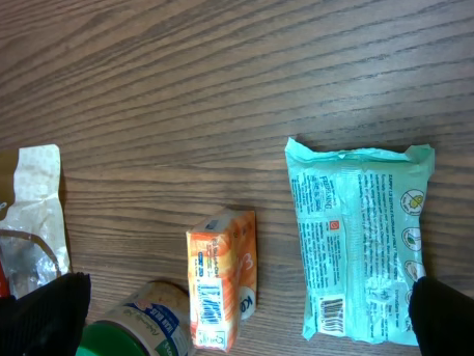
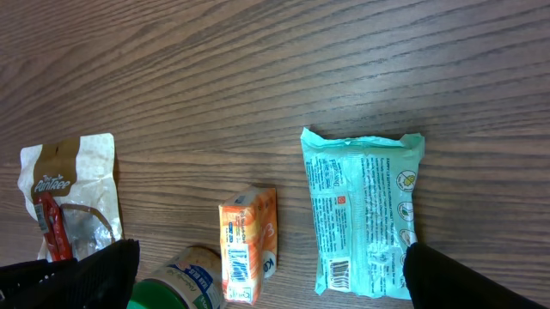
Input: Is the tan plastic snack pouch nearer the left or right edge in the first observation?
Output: Left.
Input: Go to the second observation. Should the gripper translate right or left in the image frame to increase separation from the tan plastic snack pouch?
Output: Right.
